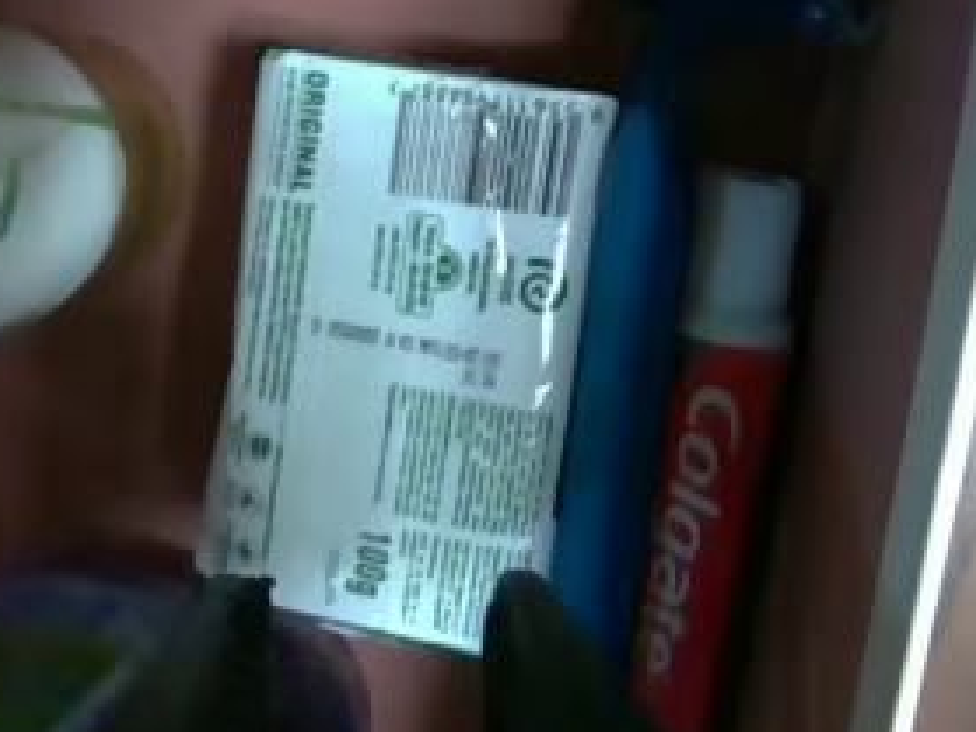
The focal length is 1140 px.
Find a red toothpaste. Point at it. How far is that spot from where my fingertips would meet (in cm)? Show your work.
Where the fingertips would meet: at (336, 633), depth ≈ 9.5 cm
Red toothpaste: at (746, 204), depth ≈ 16.2 cm
Ahead = object depth - fingertip depth = 16.2 - 9.5 = 6.7 cm
Right of the fingertips ≈ 5.8 cm
Down from the fingertips ≈ -3.7 cm
Total distance = sqrt(ahead^2 + right^2 + down^2) = sqrt(6.7^2 + 5.8^2 + (-3.7)^2) = 9.6 cm
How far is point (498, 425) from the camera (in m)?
0.168
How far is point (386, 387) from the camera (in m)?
0.171
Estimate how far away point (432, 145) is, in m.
0.164
